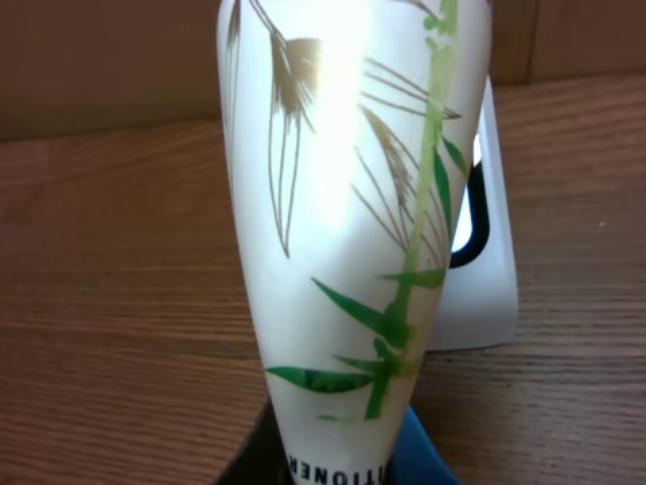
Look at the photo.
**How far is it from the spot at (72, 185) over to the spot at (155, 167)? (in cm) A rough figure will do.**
Approximately 8 cm.

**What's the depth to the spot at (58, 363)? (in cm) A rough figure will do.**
Approximately 29 cm.

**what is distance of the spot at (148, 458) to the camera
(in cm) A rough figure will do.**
Approximately 25 cm.

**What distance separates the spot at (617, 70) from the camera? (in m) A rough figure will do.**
Approximately 0.24 m.

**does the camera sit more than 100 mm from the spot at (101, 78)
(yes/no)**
Yes.

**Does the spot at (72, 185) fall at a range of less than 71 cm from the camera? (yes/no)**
Yes.

